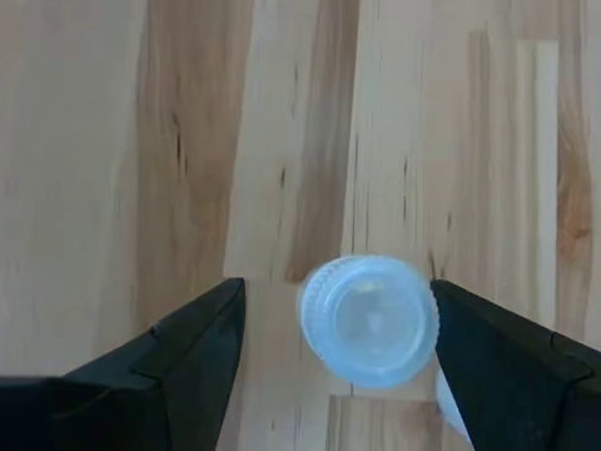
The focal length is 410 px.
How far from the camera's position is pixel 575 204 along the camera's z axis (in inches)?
6.53

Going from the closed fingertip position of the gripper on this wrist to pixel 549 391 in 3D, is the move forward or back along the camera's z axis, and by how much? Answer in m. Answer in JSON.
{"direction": "back", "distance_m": 0.048}

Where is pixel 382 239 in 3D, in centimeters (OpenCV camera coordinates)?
(3.3, 0.6, 16.1)

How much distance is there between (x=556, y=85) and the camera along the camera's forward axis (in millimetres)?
171

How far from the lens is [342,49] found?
0.169m

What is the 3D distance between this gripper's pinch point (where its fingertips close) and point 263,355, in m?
0.060

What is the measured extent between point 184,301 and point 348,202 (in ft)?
0.244

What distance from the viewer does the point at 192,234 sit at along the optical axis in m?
0.158

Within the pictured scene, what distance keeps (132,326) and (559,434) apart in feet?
0.458

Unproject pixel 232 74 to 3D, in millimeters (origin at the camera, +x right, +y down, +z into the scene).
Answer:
(-28, -61, 165)

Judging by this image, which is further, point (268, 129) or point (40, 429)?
point (268, 129)

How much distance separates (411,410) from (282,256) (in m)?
0.078

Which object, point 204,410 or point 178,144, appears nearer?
point 204,410

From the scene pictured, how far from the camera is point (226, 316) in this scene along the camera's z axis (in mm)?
85

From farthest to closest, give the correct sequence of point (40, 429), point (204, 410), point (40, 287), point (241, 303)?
1. point (40, 287)
2. point (241, 303)
3. point (204, 410)
4. point (40, 429)

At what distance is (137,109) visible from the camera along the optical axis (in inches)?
6.38

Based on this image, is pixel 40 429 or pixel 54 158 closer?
pixel 40 429

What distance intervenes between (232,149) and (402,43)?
0.278 ft

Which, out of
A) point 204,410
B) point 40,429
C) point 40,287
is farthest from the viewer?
point 40,287

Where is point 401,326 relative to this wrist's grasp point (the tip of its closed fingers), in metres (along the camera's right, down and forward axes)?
(0.016, 0.009, 0.005)

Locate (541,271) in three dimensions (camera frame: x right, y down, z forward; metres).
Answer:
(0.099, 0.019, 0.163)

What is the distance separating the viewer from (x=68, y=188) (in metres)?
0.158

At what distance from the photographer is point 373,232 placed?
0.529 ft

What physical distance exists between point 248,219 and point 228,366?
78 mm

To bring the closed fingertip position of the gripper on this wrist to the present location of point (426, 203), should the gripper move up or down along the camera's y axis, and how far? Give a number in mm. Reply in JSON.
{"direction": "up", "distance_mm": 29}

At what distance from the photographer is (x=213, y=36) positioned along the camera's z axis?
16.7 centimetres

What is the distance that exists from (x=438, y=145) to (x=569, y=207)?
61 millimetres
